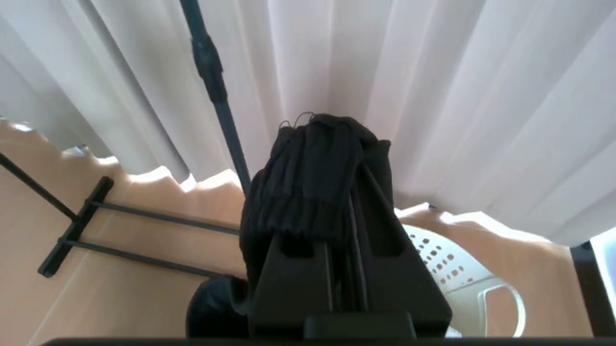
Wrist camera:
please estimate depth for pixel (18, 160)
1346 mm.

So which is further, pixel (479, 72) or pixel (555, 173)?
Pixel (555, 173).

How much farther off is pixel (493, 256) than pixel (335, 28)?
438 mm.

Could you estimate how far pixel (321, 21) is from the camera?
638 mm.

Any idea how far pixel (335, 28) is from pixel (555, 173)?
680 mm.

